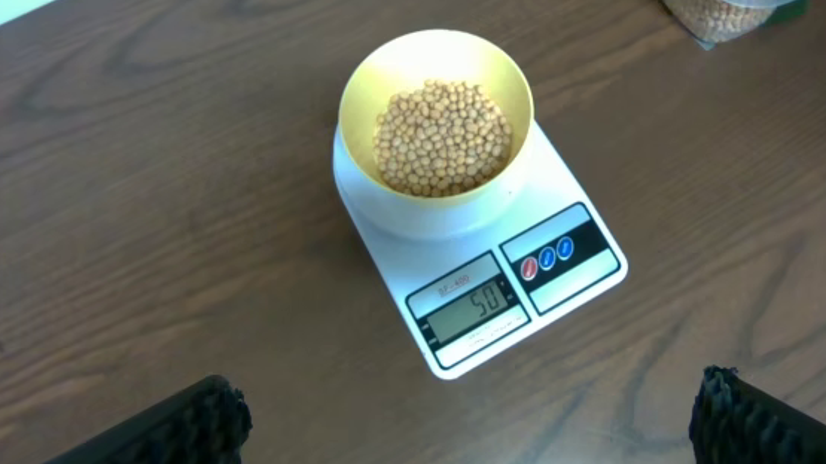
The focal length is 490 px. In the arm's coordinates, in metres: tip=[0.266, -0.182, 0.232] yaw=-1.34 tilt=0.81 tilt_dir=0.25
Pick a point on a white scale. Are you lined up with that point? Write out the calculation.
White scale: pixel (485, 284)
Where the gripper would land if it went straight down: (475, 409)
Gap right in the picture ≈ 0.006 m
Gap up in the picture ≈ 0.080 m
Picture right, in the arm's axes = (cos(yaw), sin(yaw)) = (cos(-1.34), sin(-1.34)) = (0.229, -0.973)
Picture up, in the arm's axes = (-sin(yaw), cos(yaw)) = (0.973, 0.229)
Move = gap right × picture right + gap up × picture up = 0.006 × (0.229, -0.973) + 0.080 × (0.973, 0.229) = (0.079, 0.012) m
Goal = tip + move = (0.266, -0.182) + (0.079, 0.012) = (0.345, -0.170) m
Distance to move = √(0.079² + 0.012²) = 0.080 m
Lined up (within 0.02 m)? 0.080 ≥ 0.02, so no
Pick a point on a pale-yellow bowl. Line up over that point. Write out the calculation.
Pale-yellow bowl: pixel (448, 55)
Where the gripper would land if it went straight down: (475, 409)
Gap right in the picture ≈ -0.019 m
Gap up in the picture ≈ 0.225 m
Picture right, in the arm's axes = (cos(yaw), sin(yaw)) = (cos(-1.34), sin(-1.34)) = (0.229, -0.973)
Picture up, in the arm's axes = (-sin(yaw), cos(yaw)) = (0.973, 0.229)
Move = gap right × picture right + gap up × picture up = -0.019 × (0.229, -0.973) + 0.225 × (0.973, 0.229) = (0.215, 0.070) m
Goal = tip + move = (0.266, -0.182) + (0.215, 0.070) = (0.481, -0.112) m
Distance to move = √(0.215² + 0.070²) = 0.226 m
Already lined up (within 0.02 m)? 0.226 ≥ 0.02, so no
